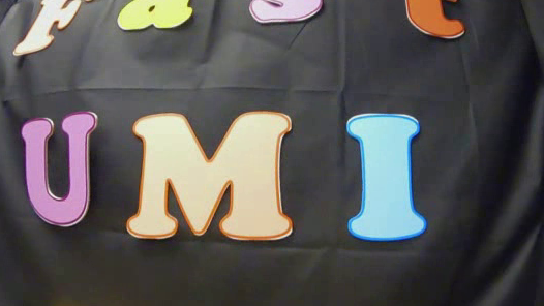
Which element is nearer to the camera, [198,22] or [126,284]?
[126,284]

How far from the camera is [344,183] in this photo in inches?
28.49

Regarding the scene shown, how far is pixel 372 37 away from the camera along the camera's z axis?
800mm

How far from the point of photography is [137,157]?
0.749 metres

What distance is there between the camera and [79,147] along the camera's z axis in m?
0.726

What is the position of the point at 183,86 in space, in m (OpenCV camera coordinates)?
(-0.221, -0.195, 0.798)

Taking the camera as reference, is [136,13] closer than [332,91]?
No

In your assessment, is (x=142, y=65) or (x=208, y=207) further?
(x=142, y=65)

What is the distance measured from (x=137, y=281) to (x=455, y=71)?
1.012 m

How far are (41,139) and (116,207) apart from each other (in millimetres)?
334

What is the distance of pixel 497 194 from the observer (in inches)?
26.71

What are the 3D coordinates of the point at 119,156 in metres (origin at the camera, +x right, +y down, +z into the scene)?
(-0.372, -0.001, 0.749)

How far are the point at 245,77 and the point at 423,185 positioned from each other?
0.516 meters

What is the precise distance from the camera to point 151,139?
0.755m

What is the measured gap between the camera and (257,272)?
0.685 metres

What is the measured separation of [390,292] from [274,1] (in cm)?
91.6

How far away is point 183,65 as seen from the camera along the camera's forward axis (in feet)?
2.694

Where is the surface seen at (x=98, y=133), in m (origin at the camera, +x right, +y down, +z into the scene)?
(-0.438, -0.069, 0.759)

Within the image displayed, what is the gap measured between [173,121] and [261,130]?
0.213 meters

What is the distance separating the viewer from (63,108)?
0.784 m

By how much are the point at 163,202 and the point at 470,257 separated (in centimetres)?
75.1
